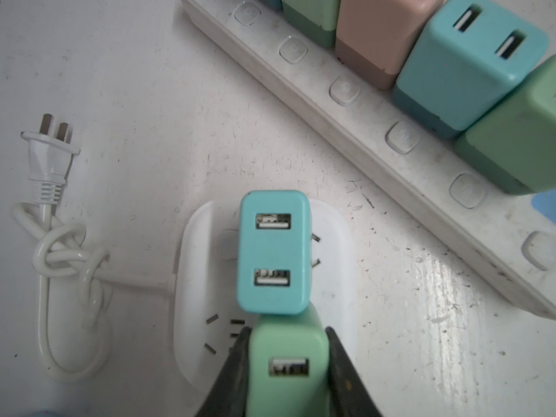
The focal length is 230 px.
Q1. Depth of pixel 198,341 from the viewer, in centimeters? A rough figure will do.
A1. Looking through the camera, pixel 198,341 is about 15 centimeters away.

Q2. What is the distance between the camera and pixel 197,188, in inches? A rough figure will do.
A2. Pixel 197,188 sits 7 inches from the camera.

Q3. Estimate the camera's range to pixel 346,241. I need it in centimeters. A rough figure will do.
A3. Relative to the camera, pixel 346,241 sits at a depth of 15 centimeters.

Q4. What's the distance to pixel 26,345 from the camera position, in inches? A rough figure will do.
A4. From the lens, pixel 26,345 is about 7 inches away.

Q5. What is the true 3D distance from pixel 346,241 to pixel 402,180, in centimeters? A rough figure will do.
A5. Measured point to point, pixel 346,241 and pixel 402,180 are 5 centimeters apart.

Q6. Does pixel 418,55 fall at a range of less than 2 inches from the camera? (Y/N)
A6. N

